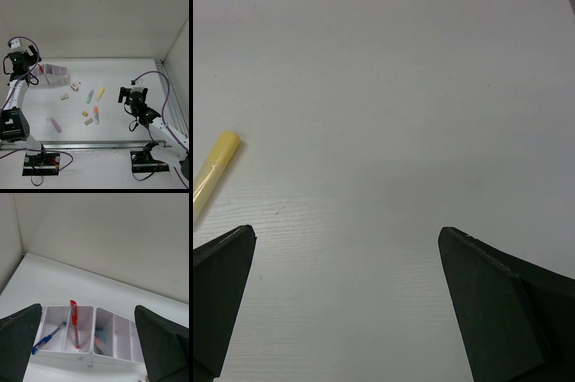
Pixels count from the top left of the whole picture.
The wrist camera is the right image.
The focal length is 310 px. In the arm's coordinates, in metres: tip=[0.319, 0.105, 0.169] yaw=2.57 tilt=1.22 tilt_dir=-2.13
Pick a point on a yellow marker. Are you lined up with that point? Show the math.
Yellow marker: pixel (207, 181)
Where the gripper would land if lowered vertically: (355, 274)
Offset right in the picture ≈ -0.158 m
Offset up in the picture ≈ 0.098 m
Picture right, in the arm's axes = (cos(yaw), sin(yaw)) = (cos(2.57), sin(2.57)) = (-0.841, 0.541)
Picture up, in the arm's axes = (-sin(yaw), cos(yaw)) = (-0.541, -0.841)
Move = offset right × picture right + offset up × picture up = -0.158 × (-0.841, 0.541) + 0.098 × (-0.541, -0.841) = (0.080, -0.168) m
New position = tip + move = (0.319, 0.105) + (0.080, -0.168) = (0.399, -0.063) m
Length of the move = √(0.080² + (-0.168)²) = 0.186 m
Lined up (within 0.02 m)? 0.186 ≥ 0.02, so no
